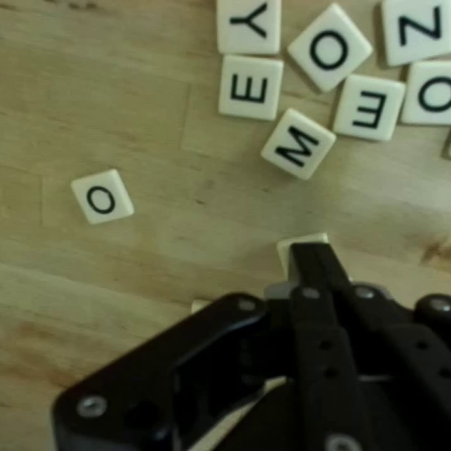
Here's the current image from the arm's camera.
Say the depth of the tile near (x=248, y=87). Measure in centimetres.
about 14.6 centimetres

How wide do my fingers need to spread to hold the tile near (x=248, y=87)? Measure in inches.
about 0.8 inches

